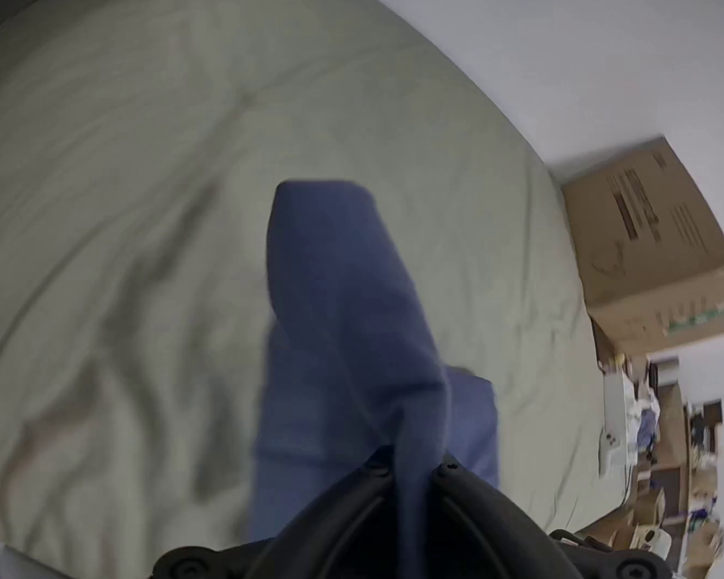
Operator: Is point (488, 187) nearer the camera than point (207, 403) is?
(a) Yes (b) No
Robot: (b) No
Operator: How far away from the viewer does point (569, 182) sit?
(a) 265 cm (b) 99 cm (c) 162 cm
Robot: (b) 99 cm
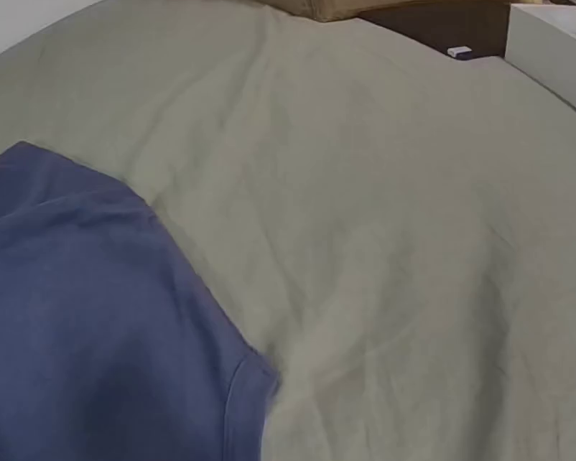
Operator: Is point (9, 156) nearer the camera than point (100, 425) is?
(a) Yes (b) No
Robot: (b) No
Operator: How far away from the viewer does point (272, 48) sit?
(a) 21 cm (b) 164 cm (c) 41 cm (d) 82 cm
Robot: (c) 41 cm
